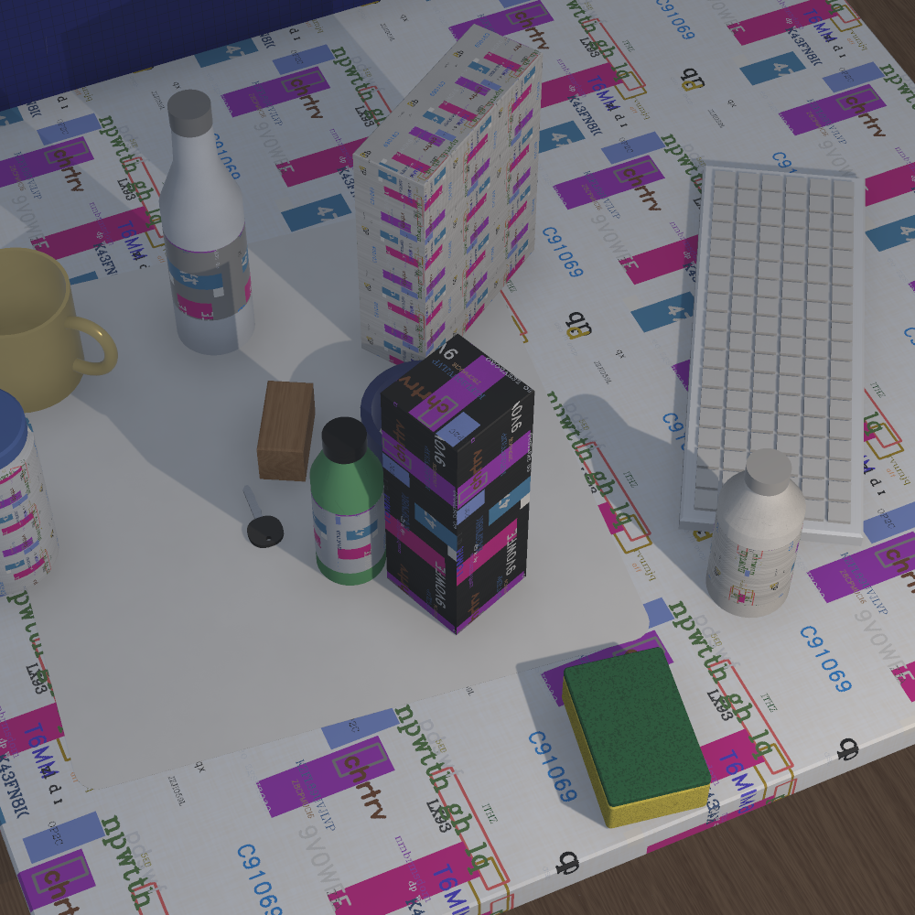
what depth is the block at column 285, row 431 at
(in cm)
164 centimetres.

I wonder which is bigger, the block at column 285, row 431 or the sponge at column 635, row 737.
The sponge.

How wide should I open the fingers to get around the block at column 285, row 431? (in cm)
4 centimetres.

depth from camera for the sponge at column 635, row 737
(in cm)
148 centimetres.

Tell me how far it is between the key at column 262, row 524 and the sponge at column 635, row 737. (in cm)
32 centimetres.

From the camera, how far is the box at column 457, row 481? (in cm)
143 centimetres.

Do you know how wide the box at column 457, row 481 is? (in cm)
10 centimetres.

